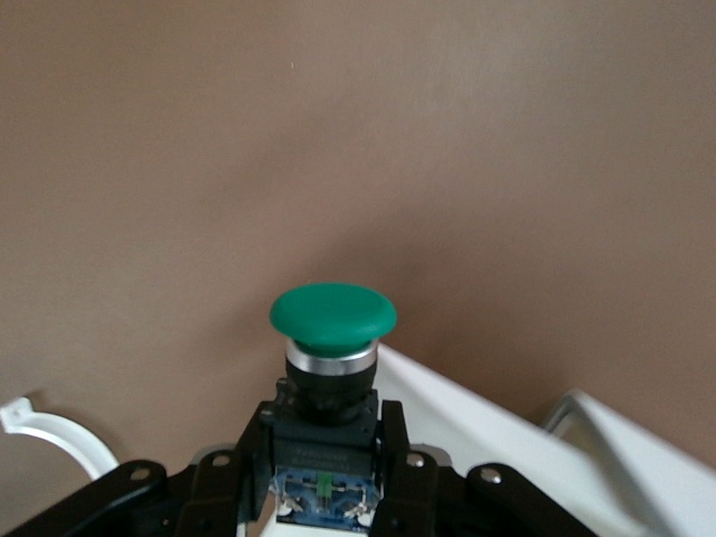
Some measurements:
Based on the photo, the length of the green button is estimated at 1.5 inches.
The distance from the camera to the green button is 4.9 inches.
